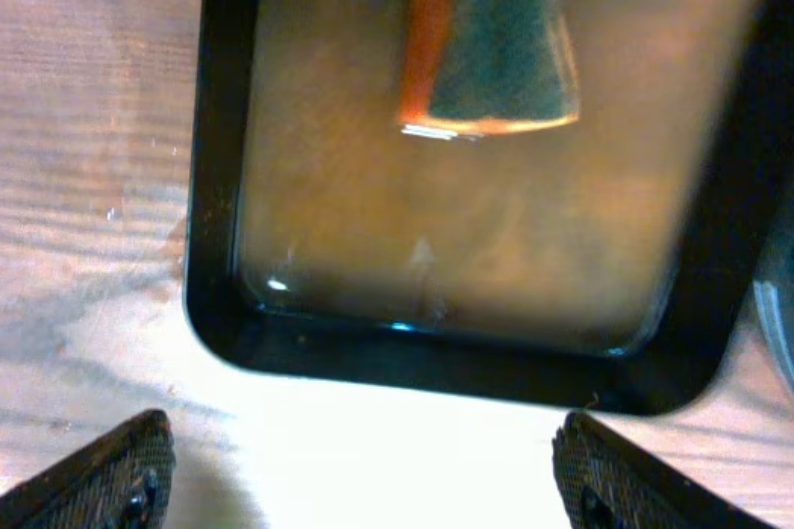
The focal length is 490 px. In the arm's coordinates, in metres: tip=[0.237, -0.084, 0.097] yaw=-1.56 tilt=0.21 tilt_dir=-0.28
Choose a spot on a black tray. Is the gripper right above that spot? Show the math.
Black tray: pixel (649, 381)
Where the gripper would land: (346, 280)
Error right in the image ≈ 0.117 m
Error up in the image ≈ -0.034 m
Image right, in the arm's axes = (cos(yaw), sin(yaw)) = (cos(-1.56), sin(-1.56)) = (0.011, -1.000)
Image up, in the arm's axes = (-sin(yaw), cos(yaw)) = (1.000, 0.011)
Move = error right × image right + error up × image up = 0.117 × (0.011, -1.000) + (-0.034) × (1.000, 0.011) = (-0.033, -0.117) m
New position = tip + move = (0.237, -0.084) + (-0.033, -0.117) = (0.204, -0.201) m
Distance to move = √((-0.033)² + (-0.117)²) = 0.122 m
Lined up (within 0.02 m)? 0.122 ≥ 0.02, so no
